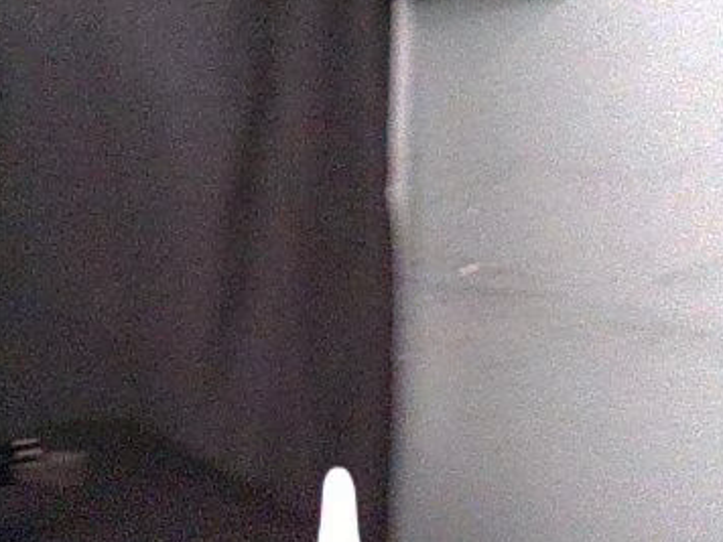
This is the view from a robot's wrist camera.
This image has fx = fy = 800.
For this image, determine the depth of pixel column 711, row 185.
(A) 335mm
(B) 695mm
(B)
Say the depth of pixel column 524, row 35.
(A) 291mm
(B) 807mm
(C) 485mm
(B)
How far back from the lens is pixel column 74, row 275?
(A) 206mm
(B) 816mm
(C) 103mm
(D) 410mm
(B)
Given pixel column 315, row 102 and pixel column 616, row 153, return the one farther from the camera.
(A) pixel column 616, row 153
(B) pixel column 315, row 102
(B)
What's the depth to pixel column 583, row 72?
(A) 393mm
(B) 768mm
(B)
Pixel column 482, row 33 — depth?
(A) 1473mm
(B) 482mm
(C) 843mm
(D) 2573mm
(C)
